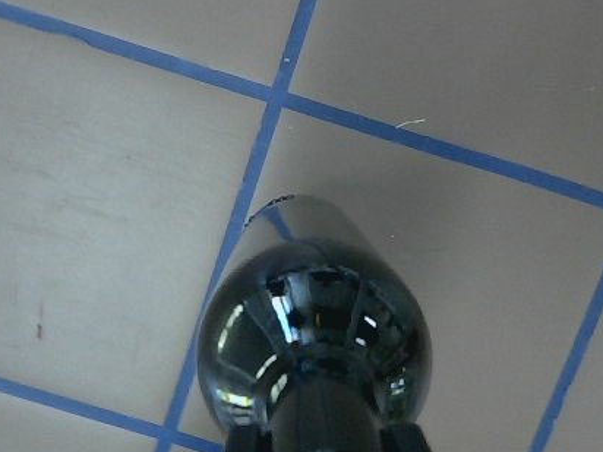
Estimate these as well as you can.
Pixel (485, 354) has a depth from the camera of 18.0 in.
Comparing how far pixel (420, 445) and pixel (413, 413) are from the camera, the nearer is pixel (420, 445).
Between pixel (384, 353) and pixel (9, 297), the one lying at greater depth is pixel (9, 297).
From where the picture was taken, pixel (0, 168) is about 16.9 in away.
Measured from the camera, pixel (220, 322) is 8.1 in away.
